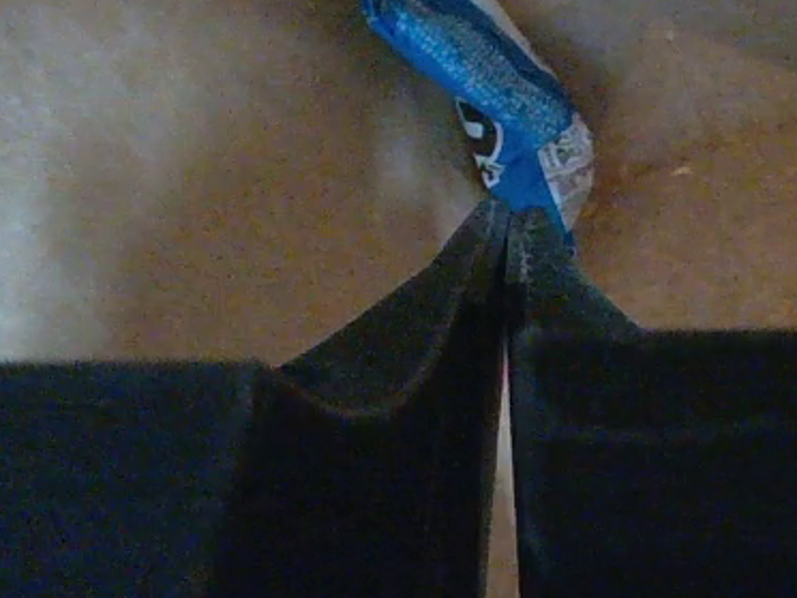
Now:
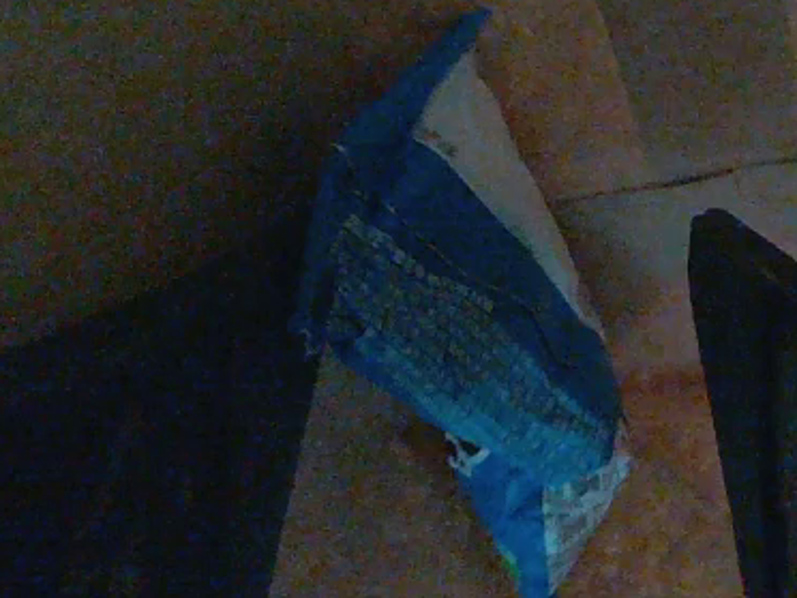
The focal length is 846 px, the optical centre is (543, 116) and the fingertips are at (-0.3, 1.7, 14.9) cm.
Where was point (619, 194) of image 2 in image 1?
[571, 4]
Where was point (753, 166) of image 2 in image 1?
out of view
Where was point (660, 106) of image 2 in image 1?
out of view
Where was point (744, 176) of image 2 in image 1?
out of view
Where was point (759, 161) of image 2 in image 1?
out of view
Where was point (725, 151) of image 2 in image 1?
out of view
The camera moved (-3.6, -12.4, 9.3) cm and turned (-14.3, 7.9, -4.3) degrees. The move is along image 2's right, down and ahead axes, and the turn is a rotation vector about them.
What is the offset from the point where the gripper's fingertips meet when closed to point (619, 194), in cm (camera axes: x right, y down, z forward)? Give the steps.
Same point in image 1: (571, 4)
Lens distortion: small
With the camera's turn undone = (571, 4) rotated by (14.3, -7.9, 4.3) degrees = (469, -226)
Disparity in y = -226 - 194 = -420 px
Pixels from centre = -226 - 116 = -342 px
Depth = (focal length * move down - pixels from centre * move ahead) / disparity = (846 * (-12.4) - (-342) * 9.3) / (-420) = (-10490.4 - (-3180.6)) / (-420) = -7309.8 / (-420) = 17.4 cm
Right of the camera = (x - centre x) * depth / focal length = (619 - 543) * 17.4 / 846 = 1.6 cm
Down from the camera = (y - centre y) * depth / focal length = (194 - 116) * 17.4 / 846 = 1.6 cm
Offset = (right, down, depth) - fingertips = (1.6, 1.6, 17.4) - (-0.3, 1.7, 14.9) = (1.9, -0.1, 2.5) cm
Between the fingers? no
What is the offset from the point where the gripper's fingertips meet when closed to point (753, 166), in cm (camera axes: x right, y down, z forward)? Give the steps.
Same point in image 1: out of view, so can't triangulate
Depth by eye ~ 17.3 cm
Right of the camera = (x - centre x) * depth / focal length = (753 - 543) * 17.3 / 846 = 4.3 cm
Down from the camera = (y - centre y) * depth / focal length = (166 - 116) * 17.3 / 846 = 1.0 cm
Offset = (right, down, depth) - fingertips = (4.3, 1.0, 17.3) - (-0.3, 1.7, 14.9) = (4.6, -0.7, 2.4) cm
Between the fingers? no
